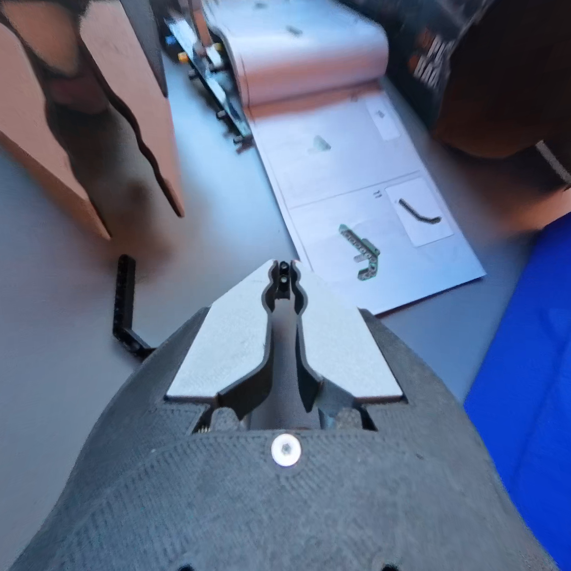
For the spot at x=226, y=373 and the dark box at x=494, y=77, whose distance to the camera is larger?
The dark box at x=494, y=77.
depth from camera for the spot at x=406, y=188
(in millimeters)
195 millimeters.
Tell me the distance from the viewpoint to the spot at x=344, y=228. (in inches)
7.2 inches.
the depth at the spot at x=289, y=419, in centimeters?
15.0 centimeters.
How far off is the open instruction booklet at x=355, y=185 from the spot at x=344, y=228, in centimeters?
4.0 centimeters.
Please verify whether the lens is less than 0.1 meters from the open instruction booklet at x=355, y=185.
No.
